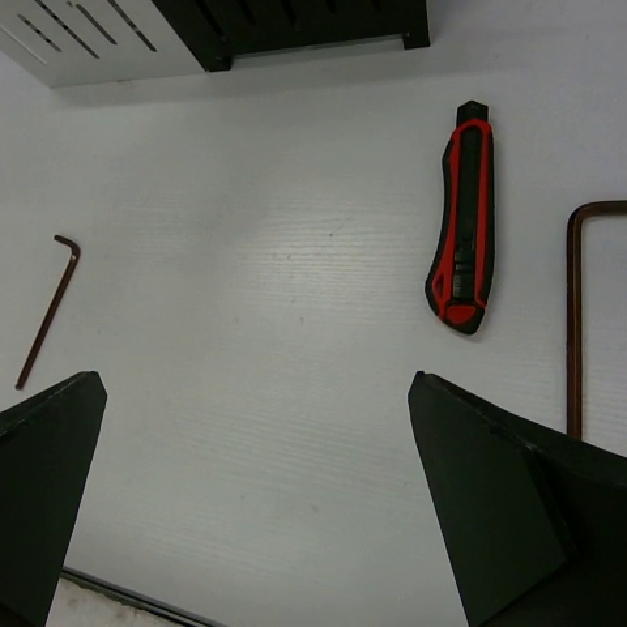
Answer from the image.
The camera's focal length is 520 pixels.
If you stuck a marker halfway between the brown hex key located at (x=613, y=208) and the copper hex key located at (x=58, y=238), which side of the marker would the copper hex key located at (x=58, y=238) be on, right or left?
A. left
B. right
Answer: A
Suppose the photo fades out column by column, beginning on the left. Is the copper hex key located at (x=58, y=238) gone before the middle of the picture?
A. no
B. yes
Answer: B
Judging sizes from this photo as if everything were the same distance away, would you overestimate or underestimate the size of the brown hex key located at (x=613, y=208) relative to the copper hex key located at (x=58, y=238)?
A. underestimate
B. overestimate
Answer: B
